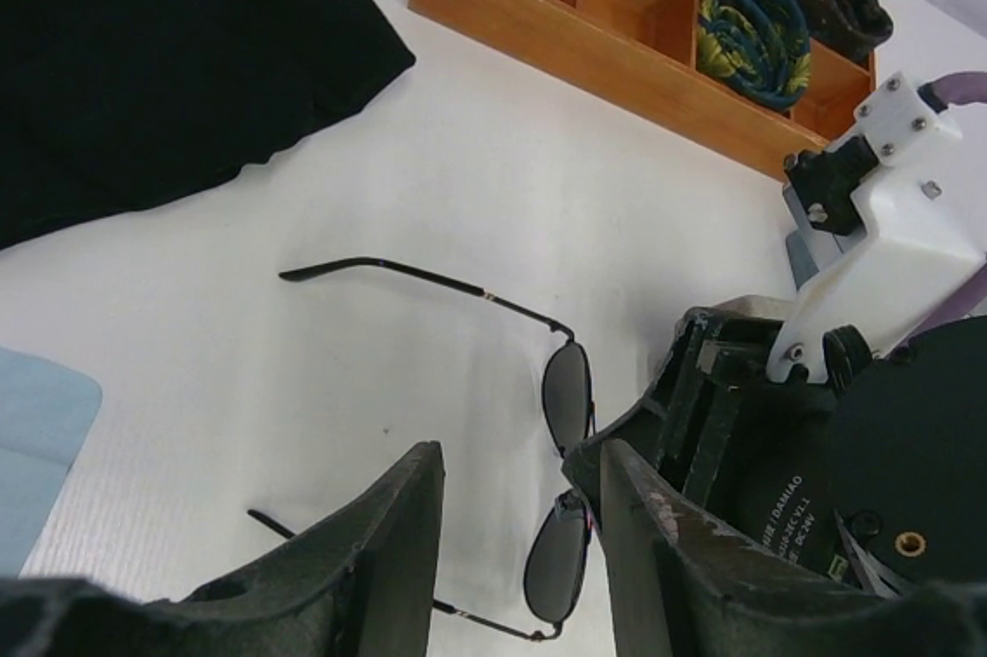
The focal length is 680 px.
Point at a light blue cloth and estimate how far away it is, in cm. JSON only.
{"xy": [30, 408], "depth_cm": 26.6}
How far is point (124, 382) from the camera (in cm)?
28.4
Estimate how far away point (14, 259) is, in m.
0.277
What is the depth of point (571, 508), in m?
0.319
